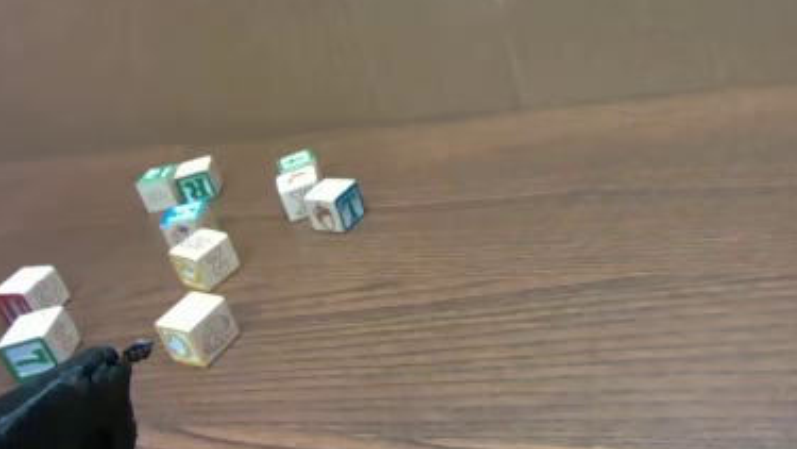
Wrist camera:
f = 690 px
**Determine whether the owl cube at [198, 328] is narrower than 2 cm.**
No

